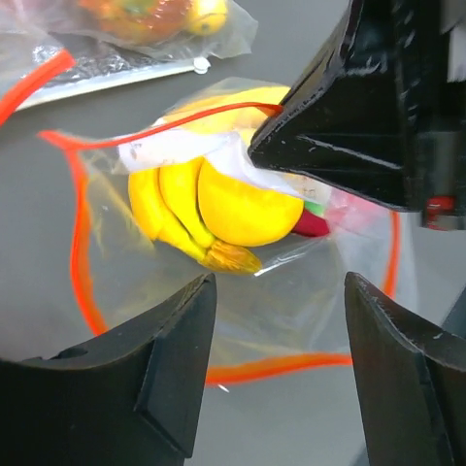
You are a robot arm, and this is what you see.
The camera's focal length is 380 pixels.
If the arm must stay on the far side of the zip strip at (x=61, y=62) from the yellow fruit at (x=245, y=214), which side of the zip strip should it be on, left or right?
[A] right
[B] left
[B]

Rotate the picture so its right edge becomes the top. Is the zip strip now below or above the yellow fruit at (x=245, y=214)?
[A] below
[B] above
[A]

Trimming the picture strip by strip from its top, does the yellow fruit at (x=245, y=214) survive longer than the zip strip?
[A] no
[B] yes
[B]

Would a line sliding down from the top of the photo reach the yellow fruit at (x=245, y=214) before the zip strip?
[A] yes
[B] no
[B]

